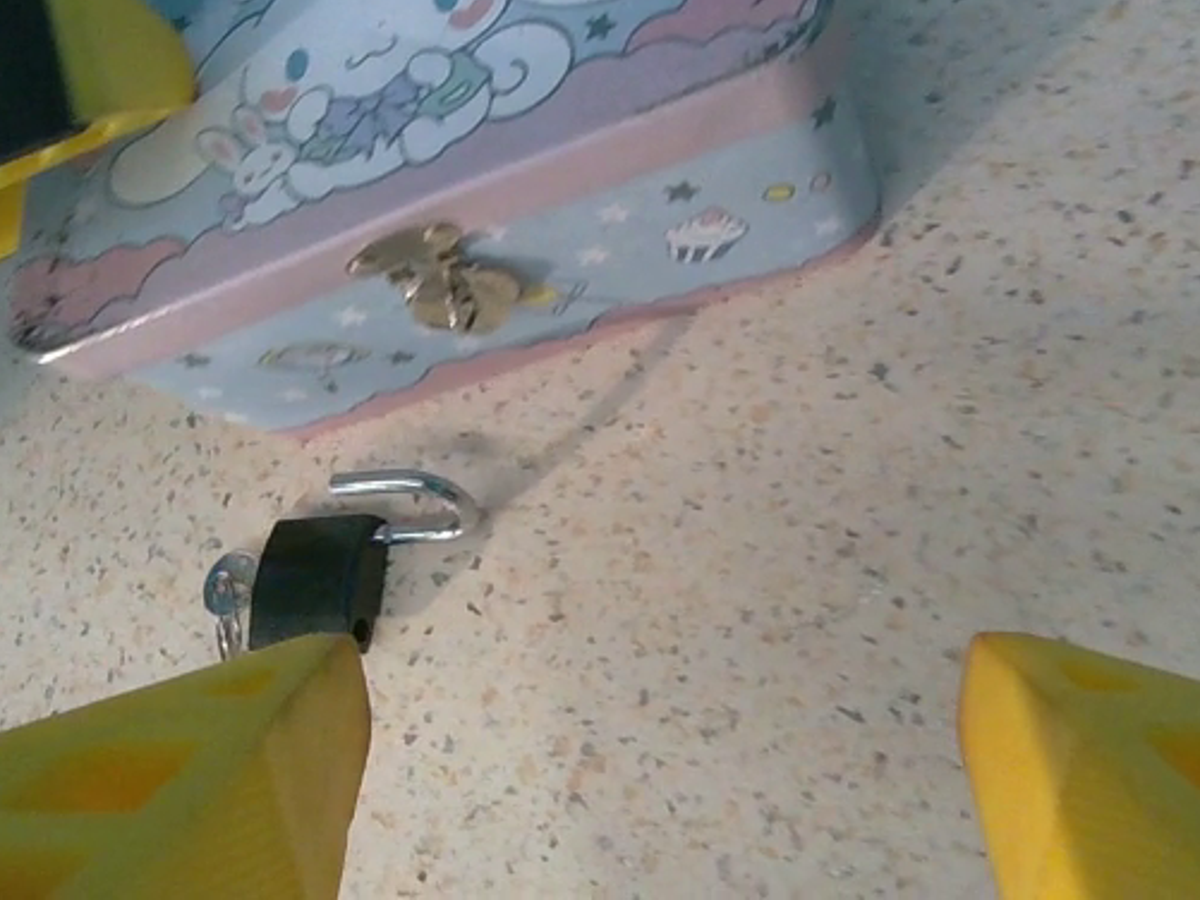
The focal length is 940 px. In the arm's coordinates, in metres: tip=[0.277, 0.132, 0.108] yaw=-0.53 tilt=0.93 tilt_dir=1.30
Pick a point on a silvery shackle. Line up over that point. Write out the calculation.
Silvery shackle: at (429, 489)
Where the gripper would land: (835, 718)
Error right in the picture ≈ -0.080 m
Error up in the picture ≈ 0.048 m
Picture right, in the arm's axes = (cos(yaw), sin(yaw)) = (cos(-0.53), sin(-0.53)) = (0.863, -0.506)
Picture up, in the arm's axes = (-sin(yaw), cos(yaw)) = (0.506, 0.863)
Move = error right * picture right + error up * picture up = -0.080 * (0.863, -0.506) + 0.048 * (0.506, 0.863) = (-0.045, 0.082) m
New position = tip + move = (0.277, 0.132) + (-0.045, 0.082) = (0.232, 0.214) m
Length of the move = sqrt((-0.045)^2 + 0.082^2) = 0.094 m
Already lined up (within 0.02 m)? 0.094 >= 0.02, so no
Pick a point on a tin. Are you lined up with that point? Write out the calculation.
Tin: at (480, 39)
Where the gripper would land: (835, 718)
Error right in the picture ≈ -0.041 m
Error up in the picture ≈ 0.113 m
Picture right, in the arm's axes = (cos(yaw), sin(yaw)) = (cos(-0.53), sin(-0.53)) = (0.863, -0.506)
Picture up, in the arm's axes = (-sin(yaw), cos(yaw)) = (0.506, 0.863)
Move = error right * picture right + error up * picture up = -0.041 * (0.863, -0.506) + 0.113 * (0.506, 0.863) = (0.022, 0.118) m
New position = tip + move = (0.277, 0.132) + (0.022, 0.118) = (0.299, 0.250) m
Length of the move = sqrt(0.022^2 + 0.118^2) = 0.120 m
Lined up (within 0.02 m)? 0.120 >= 0.02, so no
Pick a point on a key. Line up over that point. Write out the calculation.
Key: at (228, 590)
Where the gripper would land: (835, 718)
Error right in the picture ≈ -0.144 m
Error up in the picture ≈ 0.032 m
Picture right, in the arm's axes = (cos(yaw), sin(yaw)) = (cos(-0.53), sin(-0.53)) = (0.863, -0.506)
Picture up, in the arm's axes = (-sin(yaw), cos(yaw)) = (0.506, 0.863)
Move = error right * picture right + error up * picture up = -0.144 * (0.863, -0.506) + 0.032 * (0.506, 0.863) = (-0.108, 0.100) m
New position = tip + move = (0.277, 0.132) + (-0.108, 0.100) = (0.169, 0.232) m
Length of the move = sqrt((-0.108)^2 + 0.100^2) = 0.147 m
Already lined up (within 0.02 m)? 0.147 >= 0.02, so no
